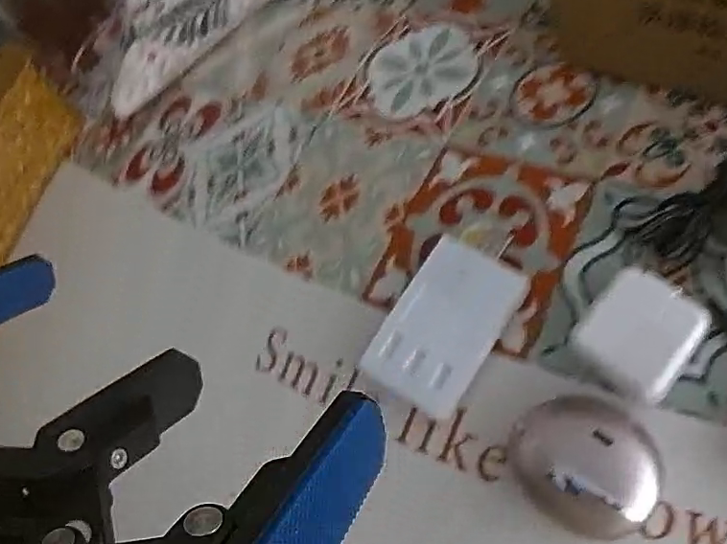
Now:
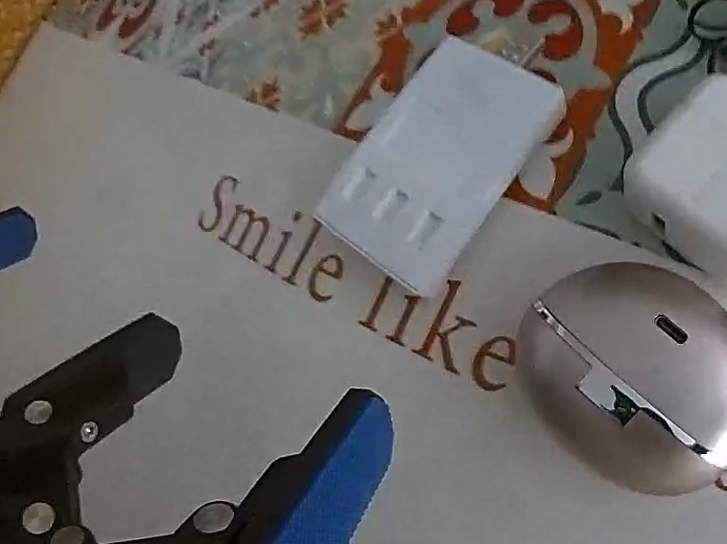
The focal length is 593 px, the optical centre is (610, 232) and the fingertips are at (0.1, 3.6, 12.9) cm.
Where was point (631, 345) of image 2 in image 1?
[579, 447]
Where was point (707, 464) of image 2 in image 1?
[633, 521]
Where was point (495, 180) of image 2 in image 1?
[485, 341]
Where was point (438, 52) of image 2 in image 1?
[437, 246]
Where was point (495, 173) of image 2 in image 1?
[484, 336]
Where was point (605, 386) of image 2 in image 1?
[562, 475]
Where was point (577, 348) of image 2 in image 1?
[545, 451]
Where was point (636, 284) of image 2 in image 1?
[579, 410]
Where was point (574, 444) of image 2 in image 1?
[550, 511]
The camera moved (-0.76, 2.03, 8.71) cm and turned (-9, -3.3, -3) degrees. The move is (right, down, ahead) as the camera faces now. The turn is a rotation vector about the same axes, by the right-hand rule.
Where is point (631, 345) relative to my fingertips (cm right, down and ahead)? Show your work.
Match in image 1: (579, 447)
Lens distortion: too large to triangulate
Depth by eye ≈ 13.4 cm
Right of the camera = (x − centre x) × depth ÷ focal length = (631 − 610) × 13.4 ÷ 593 = 0.5 cm
Down from the camera = (y − centre y) × depth ÷ focal length = (345 − 232) × 13.4 ÷ 593 = 2.6 cm
Offset = (right, down, depth) − fingertips = (0.5, 2.6, 13.4) − (0.1, 3.6, 12.9) = (0.4, -1.0, 0.5) cm
Between the fingers? maybe
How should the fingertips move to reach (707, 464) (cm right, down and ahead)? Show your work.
Match in image 1: (633, 521)
Lens distortion: too large to triangulate
Depth by eye ≈ 12.8 cm
Right of the camera ≈ 2.2 cm
Down from the camera ≈ 5.3 cm
Offset = (right, down, depth) − fingertips = (2.2, 5.3, 12.8) − (0.1, 3.6, 12.9) = (2.1, 1.7, -0.1) cm
Between the fingers? maybe
